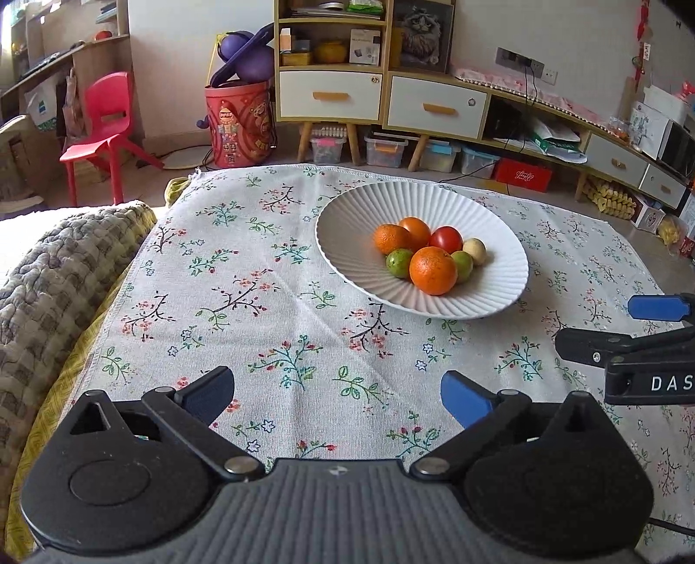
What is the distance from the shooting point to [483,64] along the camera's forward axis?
1024 mm

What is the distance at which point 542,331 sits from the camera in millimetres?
269

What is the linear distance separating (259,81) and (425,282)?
1127 mm

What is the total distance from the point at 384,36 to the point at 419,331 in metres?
1.069

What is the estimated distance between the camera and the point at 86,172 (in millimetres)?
1081

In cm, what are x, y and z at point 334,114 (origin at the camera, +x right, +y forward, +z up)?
(-1.2, 103.5, 65.8)

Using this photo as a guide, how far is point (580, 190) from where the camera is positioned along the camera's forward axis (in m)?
1.167

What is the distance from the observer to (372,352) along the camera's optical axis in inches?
9.86

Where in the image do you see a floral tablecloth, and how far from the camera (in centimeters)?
(269, 304), 27.7 centimeters

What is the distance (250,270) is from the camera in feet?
0.999

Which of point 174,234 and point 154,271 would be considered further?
point 174,234

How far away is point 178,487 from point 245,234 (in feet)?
1.052

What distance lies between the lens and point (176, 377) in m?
0.222

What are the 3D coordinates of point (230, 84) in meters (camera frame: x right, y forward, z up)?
(-0.417, 1.003, 0.822)

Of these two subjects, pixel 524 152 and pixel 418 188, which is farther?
pixel 524 152

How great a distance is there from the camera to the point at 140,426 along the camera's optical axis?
3.13 inches

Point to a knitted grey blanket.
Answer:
[48, 278]

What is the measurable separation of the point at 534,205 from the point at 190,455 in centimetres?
57.5

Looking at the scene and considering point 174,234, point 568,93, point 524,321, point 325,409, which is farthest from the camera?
point 568,93
